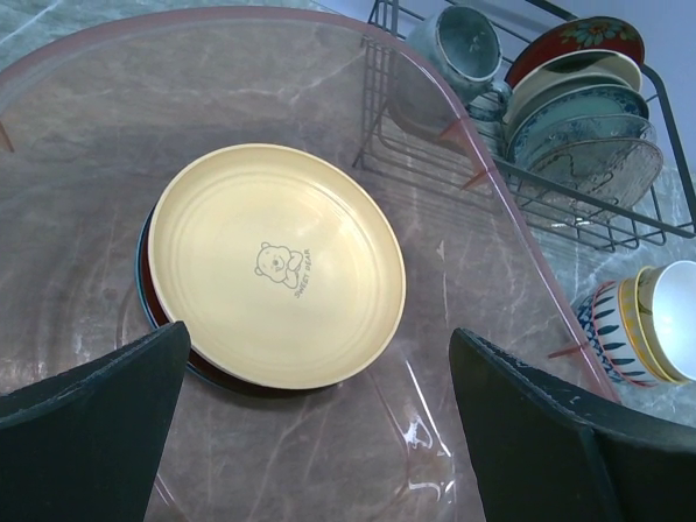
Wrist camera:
Would a 0.09 m advance of the TCP along its approach vector fall short of the bowl at 675,290?
yes
Tell me which way, left or right, the TCP should go for the bowl at 675,290.
right
Estimate the distance from the fingertips to the top plate at 275,256.
about 0.221 m
